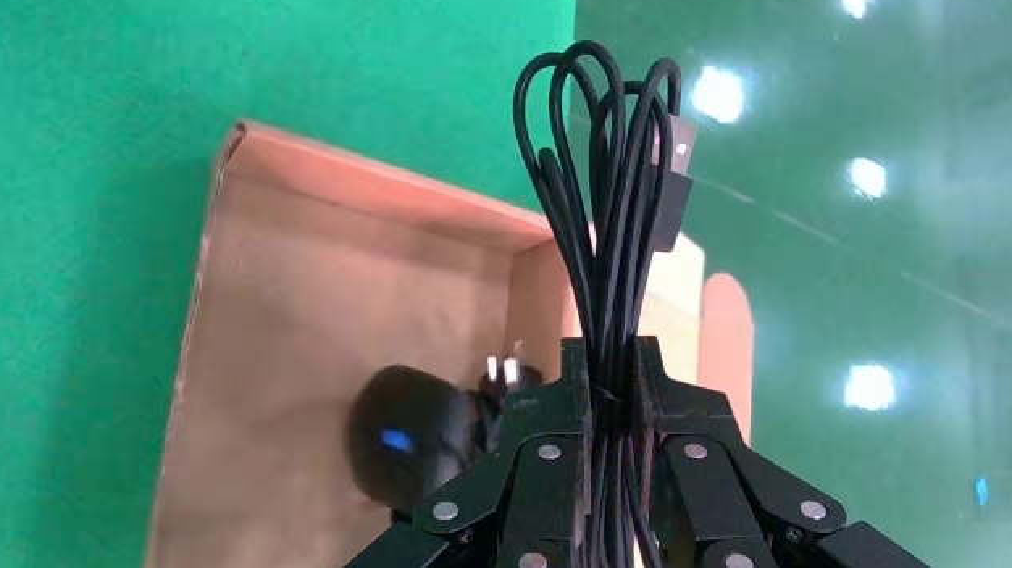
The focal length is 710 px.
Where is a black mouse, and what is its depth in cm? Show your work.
Position in the image: (410, 426)
Edges: (373, 499), (442, 380)
Size in the image = sqrt((442 - 373)^2 + (499 - 380)^2) = 138 px
True size: about 6.4 cm
Distance from the camera = focal length * true size / size in the image = 710 * 6.4 / 138 = 32.9 cm
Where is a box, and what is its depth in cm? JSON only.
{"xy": [372, 268], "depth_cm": 34.1}
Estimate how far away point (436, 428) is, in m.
0.329
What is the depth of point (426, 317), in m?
0.355
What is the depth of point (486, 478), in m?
0.110
